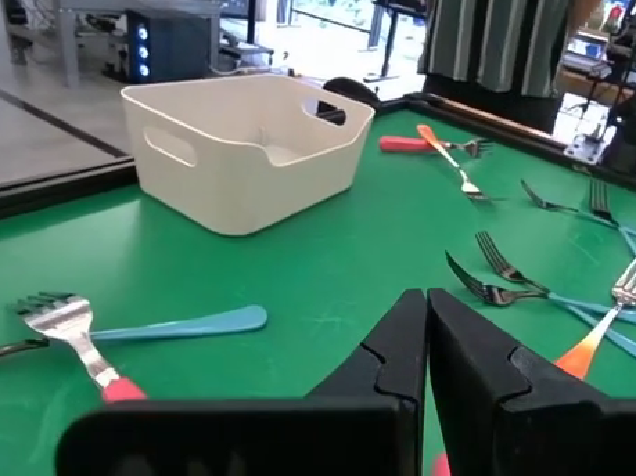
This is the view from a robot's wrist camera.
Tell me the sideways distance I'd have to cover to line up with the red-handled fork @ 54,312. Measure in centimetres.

18.0 cm left

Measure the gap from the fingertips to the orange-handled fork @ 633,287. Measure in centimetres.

about 36.6 cm

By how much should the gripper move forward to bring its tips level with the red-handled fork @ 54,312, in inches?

about 4.1 in

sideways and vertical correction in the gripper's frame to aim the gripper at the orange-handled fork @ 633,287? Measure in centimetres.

21.5 cm right / 13.0 cm down

